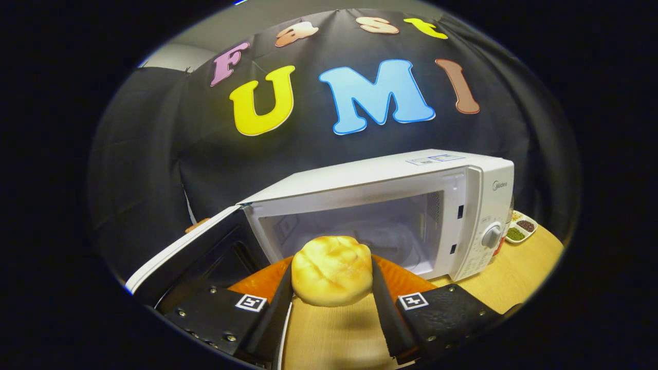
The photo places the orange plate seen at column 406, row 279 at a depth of nine centimetres.
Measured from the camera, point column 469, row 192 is seventeen centimetres away.
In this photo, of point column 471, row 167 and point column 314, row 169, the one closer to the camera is point column 471, row 167.
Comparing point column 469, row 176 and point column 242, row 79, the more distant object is point column 242, row 79.
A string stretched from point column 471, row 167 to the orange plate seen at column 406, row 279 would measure eighteen centimetres.
